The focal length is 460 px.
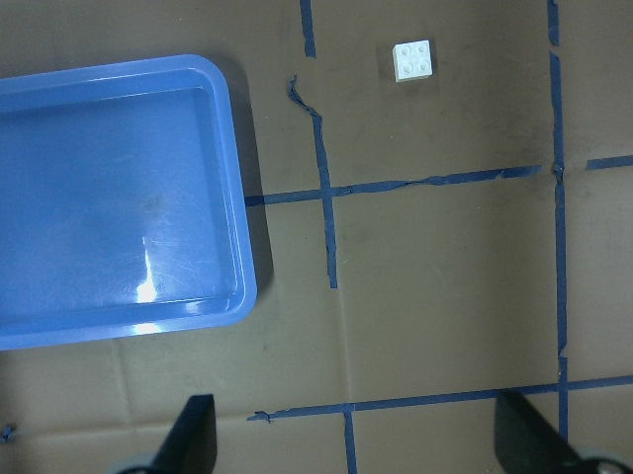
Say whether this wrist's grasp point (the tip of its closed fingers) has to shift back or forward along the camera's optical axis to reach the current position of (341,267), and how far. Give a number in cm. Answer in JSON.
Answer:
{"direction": "forward", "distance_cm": 32.7}

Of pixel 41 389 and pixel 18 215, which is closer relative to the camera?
pixel 18 215

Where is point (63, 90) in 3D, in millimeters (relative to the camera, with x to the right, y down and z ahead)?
(-244, -141, 438)

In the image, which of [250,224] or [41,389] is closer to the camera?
[250,224]

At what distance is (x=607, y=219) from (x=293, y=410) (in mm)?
393

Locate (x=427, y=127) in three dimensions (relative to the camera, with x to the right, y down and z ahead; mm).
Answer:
(110, -110, 463)

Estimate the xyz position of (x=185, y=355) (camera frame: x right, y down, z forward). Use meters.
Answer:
(-0.147, 0.131, 0.507)

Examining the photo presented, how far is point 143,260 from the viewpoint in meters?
0.489

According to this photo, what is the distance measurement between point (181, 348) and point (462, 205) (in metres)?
0.338

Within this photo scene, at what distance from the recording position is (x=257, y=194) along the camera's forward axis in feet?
1.560

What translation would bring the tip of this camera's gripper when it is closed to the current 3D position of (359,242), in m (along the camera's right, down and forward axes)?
(0.031, -0.052, 0.322)

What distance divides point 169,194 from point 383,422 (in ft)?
1.120

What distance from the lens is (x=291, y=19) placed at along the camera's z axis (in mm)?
447

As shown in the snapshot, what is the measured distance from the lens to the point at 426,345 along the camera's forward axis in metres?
0.500

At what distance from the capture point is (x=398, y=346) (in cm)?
50.1

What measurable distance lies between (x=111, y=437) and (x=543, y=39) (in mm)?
627

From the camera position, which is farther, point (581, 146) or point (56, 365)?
point (56, 365)

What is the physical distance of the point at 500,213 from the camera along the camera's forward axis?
476mm

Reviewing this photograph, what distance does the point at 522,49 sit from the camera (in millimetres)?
449

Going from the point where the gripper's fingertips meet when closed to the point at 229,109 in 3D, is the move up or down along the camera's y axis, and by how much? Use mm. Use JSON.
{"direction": "up", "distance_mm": 178}

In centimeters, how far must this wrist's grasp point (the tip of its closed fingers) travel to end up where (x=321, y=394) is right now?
37.1

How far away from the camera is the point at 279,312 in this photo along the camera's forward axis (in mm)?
496

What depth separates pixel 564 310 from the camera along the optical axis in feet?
1.613

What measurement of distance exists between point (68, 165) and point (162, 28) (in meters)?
0.169

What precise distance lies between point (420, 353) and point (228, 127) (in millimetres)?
309
